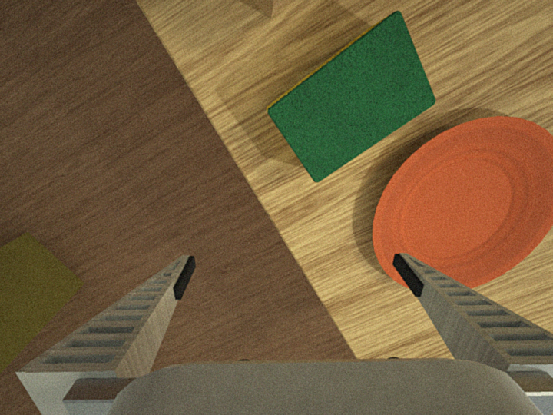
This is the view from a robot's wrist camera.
How far is the spot at pixel column 419, row 353 from me, looking through this camera in mm?
Answer:
344
depth from camera for the plate at column 469, row 200
Measure in mm.
Answer:
251
how far away is the spot at pixel column 521, row 272 from the camera in this shot
Measure in mm.
Answer:
298
Of the two, the sponge at column 354, row 98 and the spot at pixel column 25, row 55, which one is farther back?
Answer:
spot at pixel column 25, row 55
The spot at pixel column 240, row 350 vs the spot at pixel column 433, row 49, which is nearer the lens?
Answer:
spot at pixel column 433, row 49
